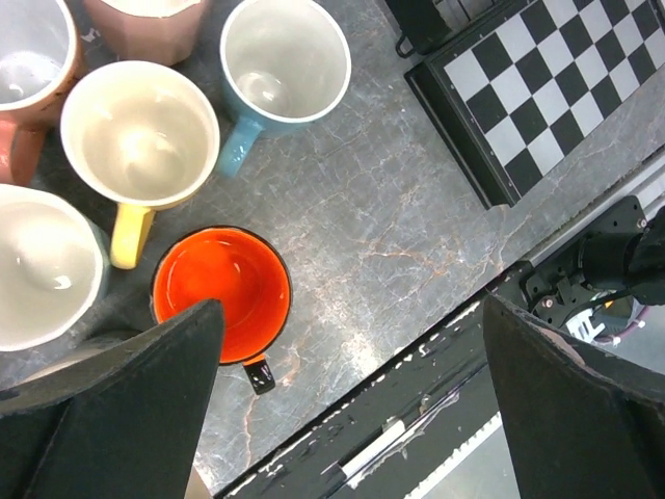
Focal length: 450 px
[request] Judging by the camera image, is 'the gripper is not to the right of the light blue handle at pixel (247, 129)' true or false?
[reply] false
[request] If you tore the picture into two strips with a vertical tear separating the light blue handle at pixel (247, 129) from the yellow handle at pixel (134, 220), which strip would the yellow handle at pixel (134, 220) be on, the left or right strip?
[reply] left
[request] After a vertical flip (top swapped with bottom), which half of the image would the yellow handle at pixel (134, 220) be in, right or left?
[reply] left
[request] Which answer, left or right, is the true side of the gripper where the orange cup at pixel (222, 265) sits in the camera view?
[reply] left
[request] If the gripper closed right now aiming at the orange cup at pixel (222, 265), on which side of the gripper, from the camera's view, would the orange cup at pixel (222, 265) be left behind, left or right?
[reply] left
